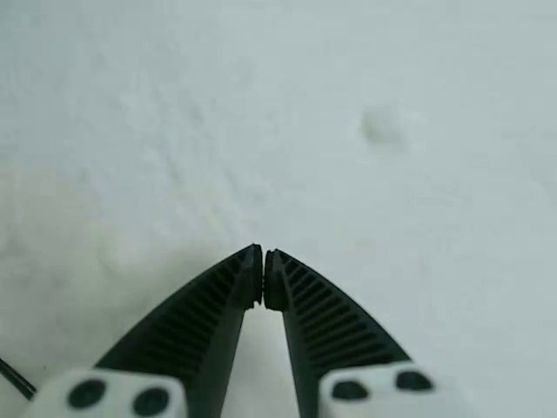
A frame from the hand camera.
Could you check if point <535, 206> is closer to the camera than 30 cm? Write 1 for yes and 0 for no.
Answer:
1
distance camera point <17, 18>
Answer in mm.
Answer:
192 mm, roughly.
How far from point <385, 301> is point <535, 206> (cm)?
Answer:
Around 7.5 cm, point to point.
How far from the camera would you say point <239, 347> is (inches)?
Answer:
Roughly 6.3 in from the viewpoint.
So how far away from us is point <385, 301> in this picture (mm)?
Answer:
Somewhere near 162 mm.
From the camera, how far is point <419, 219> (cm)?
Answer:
Somewhere near 16.8 cm.
